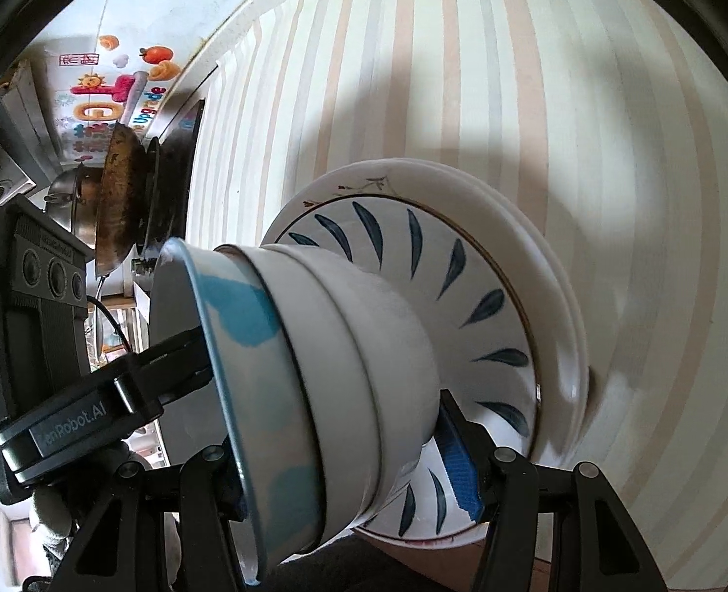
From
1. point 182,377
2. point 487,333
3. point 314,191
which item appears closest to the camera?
point 182,377

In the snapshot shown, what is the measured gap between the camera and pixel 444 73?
13.6cm

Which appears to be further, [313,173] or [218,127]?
[218,127]

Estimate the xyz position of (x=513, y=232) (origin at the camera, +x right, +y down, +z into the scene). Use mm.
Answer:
(50, -22, 91)

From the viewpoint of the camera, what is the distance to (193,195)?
386 mm

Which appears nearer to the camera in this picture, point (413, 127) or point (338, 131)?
point (413, 127)

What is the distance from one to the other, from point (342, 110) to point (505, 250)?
16.1 centimetres

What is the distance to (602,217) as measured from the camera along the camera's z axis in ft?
0.319

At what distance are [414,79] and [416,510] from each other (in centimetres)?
24.4

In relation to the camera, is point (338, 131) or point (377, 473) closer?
point (377, 473)

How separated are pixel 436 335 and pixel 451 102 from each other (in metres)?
0.124

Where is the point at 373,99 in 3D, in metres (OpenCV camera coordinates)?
(0.007, -0.129, 0.169)

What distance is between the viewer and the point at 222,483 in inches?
2.28

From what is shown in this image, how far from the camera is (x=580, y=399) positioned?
8.0 centimetres

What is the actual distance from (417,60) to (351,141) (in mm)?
72

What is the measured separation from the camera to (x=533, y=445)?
0.087 metres

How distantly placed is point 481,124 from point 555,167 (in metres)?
0.043

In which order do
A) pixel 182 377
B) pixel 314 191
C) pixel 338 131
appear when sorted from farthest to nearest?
pixel 338 131, pixel 314 191, pixel 182 377

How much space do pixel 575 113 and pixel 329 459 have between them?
0.166m

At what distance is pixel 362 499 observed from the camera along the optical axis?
0.217 feet

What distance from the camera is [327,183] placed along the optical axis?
141 mm

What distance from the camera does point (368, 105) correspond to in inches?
6.78

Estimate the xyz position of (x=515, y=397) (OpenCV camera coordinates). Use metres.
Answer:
(0.056, 0.036, 0.097)
